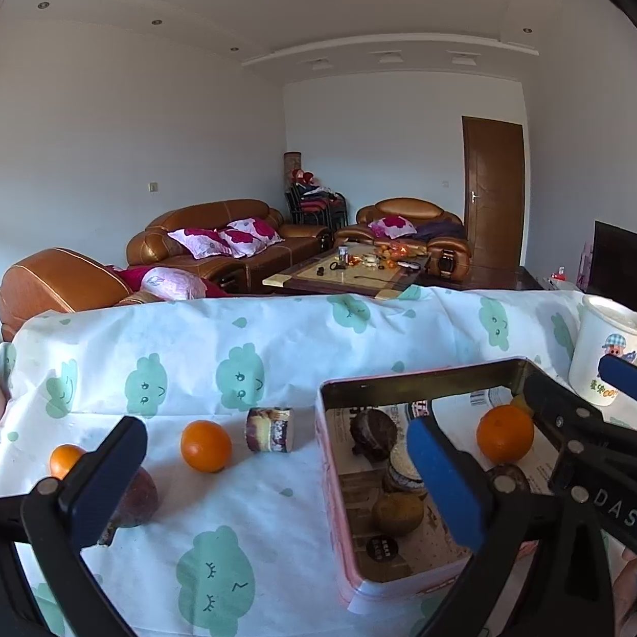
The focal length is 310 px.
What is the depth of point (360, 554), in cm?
13.5
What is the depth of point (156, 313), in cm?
31.3
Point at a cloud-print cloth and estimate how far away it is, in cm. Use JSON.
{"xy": [234, 348], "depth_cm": 28.9}
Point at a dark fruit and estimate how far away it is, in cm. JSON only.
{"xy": [139, 496], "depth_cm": 15.0}
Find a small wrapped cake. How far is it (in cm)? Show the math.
Pixel: (271, 430)
Edge pixels: (245, 430), (293, 430)
Size in the image = 293 − 245 = 48 px
Physical size ≈ 3.3 cm
Distance = focal length × physical size / size in the image = 310 × 3.3 / 48 = 21.3 cm
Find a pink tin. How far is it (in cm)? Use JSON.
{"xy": [331, 491], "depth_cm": 14.3}
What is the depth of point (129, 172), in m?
2.254
